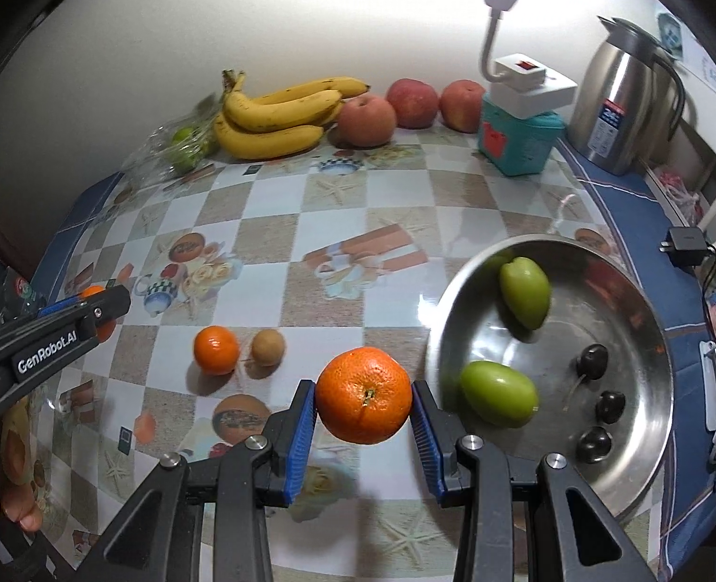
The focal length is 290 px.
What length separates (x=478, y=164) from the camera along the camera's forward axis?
305mm

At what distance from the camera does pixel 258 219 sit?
286 mm

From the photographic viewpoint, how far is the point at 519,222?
0.253 meters

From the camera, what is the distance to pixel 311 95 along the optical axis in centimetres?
30.3

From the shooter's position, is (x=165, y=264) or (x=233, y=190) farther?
(x=233, y=190)

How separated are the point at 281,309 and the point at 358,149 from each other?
0.745ft

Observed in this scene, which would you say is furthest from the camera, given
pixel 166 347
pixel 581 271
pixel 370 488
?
pixel 166 347

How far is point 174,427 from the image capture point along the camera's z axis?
0.185 metres

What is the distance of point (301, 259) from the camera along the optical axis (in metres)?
0.253

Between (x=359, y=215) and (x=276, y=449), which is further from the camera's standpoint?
(x=359, y=215)

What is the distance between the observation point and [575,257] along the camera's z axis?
0.655 feet

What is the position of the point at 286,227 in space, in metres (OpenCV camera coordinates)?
(-0.071, -0.064, 0.276)

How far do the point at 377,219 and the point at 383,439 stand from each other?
20.6 cm

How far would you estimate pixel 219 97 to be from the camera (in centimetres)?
38.5

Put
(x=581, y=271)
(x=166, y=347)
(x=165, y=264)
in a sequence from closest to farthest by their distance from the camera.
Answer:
(x=581, y=271) → (x=166, y=347) → (x=165, y=264)

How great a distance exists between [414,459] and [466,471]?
119mm

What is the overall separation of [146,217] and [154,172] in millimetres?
130

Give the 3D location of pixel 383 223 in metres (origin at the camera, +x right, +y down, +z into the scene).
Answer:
(0.024, -0.063, 0.264)

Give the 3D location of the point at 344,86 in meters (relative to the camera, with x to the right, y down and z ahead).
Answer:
(-0.018, -0.275, 0.319)

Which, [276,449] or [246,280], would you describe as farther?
[246,280]

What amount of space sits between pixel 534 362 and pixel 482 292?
68mm

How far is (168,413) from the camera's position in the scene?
0.191 metres

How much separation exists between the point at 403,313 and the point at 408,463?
0.110m
